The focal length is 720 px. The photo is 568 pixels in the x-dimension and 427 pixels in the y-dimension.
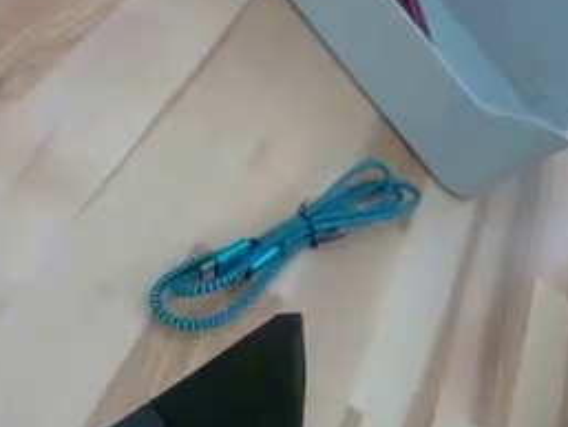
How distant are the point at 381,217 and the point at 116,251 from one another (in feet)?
0.407

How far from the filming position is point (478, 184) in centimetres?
37.2

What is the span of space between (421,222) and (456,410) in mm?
95

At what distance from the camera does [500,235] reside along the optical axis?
382 mm

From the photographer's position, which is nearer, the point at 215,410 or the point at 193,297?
the point at 215,410

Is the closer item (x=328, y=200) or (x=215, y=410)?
(x=215, y=410)

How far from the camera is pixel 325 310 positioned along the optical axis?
30.6 centimetres

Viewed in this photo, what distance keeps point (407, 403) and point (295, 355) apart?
0.742 ft

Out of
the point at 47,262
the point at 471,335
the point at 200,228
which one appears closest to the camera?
the point at 47,262

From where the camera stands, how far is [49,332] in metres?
0.252

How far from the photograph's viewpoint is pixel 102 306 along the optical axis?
10.41 inches

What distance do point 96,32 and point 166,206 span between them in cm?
8.5

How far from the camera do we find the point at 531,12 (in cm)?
43.9

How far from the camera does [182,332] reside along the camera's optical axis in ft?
0.894

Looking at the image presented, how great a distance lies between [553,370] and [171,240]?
204mm

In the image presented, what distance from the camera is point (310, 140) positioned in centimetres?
34.7

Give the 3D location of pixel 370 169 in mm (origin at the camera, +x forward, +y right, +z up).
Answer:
(355, 44, 22)

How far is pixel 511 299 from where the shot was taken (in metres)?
0.361

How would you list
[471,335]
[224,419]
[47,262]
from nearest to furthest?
[224,419], [47,262], [471,335]

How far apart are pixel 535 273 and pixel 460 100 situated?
11.0cm

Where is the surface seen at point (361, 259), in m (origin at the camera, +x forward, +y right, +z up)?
(0.328, 0.036, -0.021)

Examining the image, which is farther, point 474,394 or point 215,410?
point 474,394

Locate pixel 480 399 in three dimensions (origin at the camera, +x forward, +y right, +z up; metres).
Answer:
(0.322, 0.091, -0.086)
